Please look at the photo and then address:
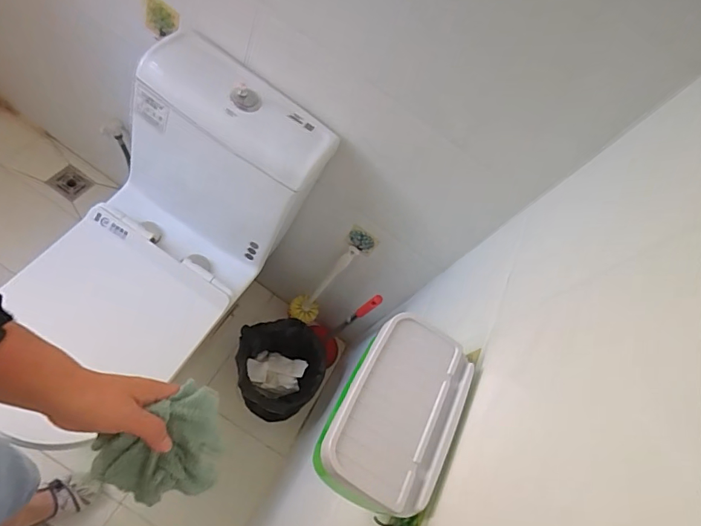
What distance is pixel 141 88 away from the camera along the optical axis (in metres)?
0.855

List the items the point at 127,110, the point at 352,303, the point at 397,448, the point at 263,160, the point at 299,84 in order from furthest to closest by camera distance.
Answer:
the point at 352,303, the point at 127,110, the point at 299,84, the point at 263,160, the point at 397,448

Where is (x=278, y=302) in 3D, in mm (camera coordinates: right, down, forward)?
(-246, 135, 1541)

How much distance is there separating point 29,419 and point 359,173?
812mm

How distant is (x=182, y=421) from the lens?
41.3cm

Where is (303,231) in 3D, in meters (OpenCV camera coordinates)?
(-0.131, -0.087, 1.261)

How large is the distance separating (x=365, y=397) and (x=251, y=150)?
0.520 meters

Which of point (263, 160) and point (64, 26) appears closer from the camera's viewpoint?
point (263, 160)

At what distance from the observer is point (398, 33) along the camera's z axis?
0.682 m

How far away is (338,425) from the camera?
50.9 cm

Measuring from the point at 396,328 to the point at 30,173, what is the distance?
4.640 feet

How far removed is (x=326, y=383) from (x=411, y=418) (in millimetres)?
939

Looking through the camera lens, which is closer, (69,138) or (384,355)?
(384,355)

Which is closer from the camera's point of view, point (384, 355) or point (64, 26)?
point (384, 355)

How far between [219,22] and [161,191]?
1.275 ft

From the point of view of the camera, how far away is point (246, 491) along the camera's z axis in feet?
4.124

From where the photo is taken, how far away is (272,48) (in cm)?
89.2

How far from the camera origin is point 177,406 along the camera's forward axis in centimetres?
41.2

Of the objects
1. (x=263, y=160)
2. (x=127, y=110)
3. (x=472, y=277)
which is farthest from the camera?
(x=127, y=110)

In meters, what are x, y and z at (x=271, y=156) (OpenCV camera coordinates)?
(-0.148, -0.199, 0.847)

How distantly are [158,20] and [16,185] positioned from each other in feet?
2.770

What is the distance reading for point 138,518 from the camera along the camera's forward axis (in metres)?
1.145

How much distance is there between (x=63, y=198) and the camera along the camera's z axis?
1.438 meters
